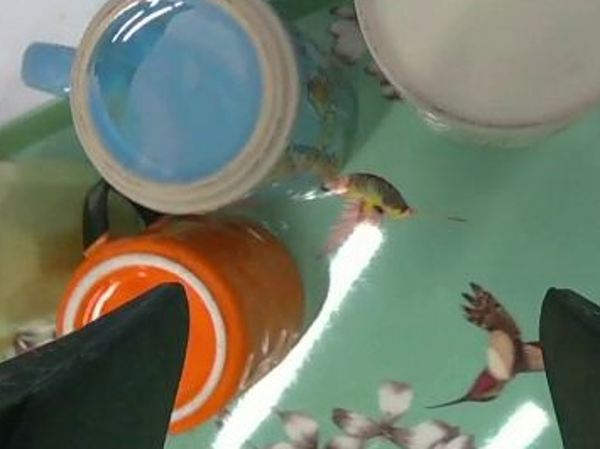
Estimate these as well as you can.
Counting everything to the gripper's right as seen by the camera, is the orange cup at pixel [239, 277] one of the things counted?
no
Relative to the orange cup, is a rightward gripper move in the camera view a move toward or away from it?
away from
